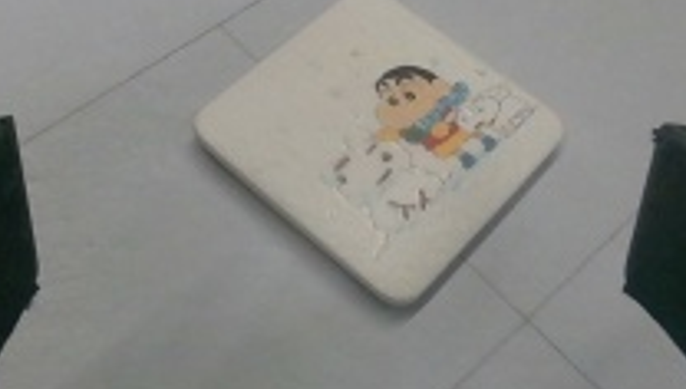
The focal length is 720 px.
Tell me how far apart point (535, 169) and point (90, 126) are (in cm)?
9.2

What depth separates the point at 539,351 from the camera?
133 millimetres

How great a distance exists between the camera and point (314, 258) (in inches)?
5.41

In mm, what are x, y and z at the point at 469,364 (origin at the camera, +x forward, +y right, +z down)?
(131, 23, 31)

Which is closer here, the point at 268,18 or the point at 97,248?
the point at 97,248

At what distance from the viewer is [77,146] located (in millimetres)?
144

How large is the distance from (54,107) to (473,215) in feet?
0.293

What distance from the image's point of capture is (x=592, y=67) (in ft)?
0.554

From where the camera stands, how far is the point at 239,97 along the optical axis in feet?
0.485

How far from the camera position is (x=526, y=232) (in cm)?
14.6

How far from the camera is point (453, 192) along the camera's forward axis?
0.142 meters

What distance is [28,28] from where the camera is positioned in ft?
0.516

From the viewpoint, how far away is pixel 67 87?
0.150 meters

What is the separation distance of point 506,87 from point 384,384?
68 mm

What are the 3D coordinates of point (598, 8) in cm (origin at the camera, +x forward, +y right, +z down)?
(17.9, 6.1, -4.4)

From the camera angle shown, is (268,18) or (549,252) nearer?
(549,252)

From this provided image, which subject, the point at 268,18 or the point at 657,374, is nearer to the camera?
the point at 657,374

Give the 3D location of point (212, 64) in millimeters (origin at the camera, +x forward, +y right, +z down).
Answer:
(158, -29, -29)

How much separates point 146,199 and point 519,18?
0.318ft

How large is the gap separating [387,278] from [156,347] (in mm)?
44

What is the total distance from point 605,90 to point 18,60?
0.130m
